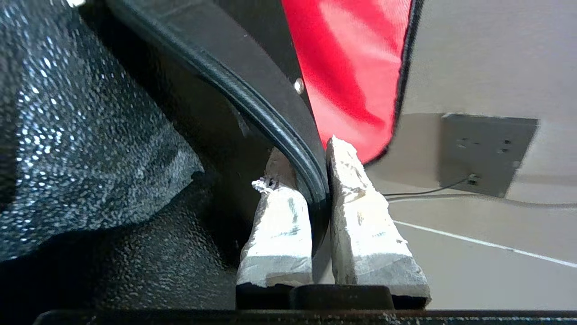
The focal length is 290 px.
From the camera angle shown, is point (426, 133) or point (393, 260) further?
point (426, 133)

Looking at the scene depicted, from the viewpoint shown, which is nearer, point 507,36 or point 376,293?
point 376,293

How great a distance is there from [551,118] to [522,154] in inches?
2.38

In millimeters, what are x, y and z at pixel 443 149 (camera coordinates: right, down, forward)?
(206, -22, 391)

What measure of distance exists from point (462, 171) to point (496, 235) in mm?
259

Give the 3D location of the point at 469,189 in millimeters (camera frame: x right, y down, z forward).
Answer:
(274, 36, 446)

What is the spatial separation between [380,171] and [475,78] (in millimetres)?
241

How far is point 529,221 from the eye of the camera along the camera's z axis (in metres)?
0.48

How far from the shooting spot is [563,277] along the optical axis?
1.782 ft

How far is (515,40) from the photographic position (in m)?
0.25

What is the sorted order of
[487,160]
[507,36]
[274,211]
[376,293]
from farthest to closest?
[487,160] → [507,36] → [274,211] → [376,293]

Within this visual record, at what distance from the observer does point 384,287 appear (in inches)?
2.63

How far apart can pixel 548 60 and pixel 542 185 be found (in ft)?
0.71

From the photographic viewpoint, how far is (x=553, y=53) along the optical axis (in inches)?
9.65

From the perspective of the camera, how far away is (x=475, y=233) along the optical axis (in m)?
0.60

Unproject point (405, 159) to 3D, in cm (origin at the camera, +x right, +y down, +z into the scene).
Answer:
(17.7, -1.1, 44.8)

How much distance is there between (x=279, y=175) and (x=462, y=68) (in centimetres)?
27.3

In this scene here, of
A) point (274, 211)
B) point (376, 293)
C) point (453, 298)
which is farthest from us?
point (453, 298)

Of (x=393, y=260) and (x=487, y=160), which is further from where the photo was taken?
(x=487, y=160)

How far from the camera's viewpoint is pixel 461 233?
62.4 cm

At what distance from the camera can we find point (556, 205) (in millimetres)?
420

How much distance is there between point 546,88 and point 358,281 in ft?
1.04

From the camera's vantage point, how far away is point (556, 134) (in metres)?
0.31
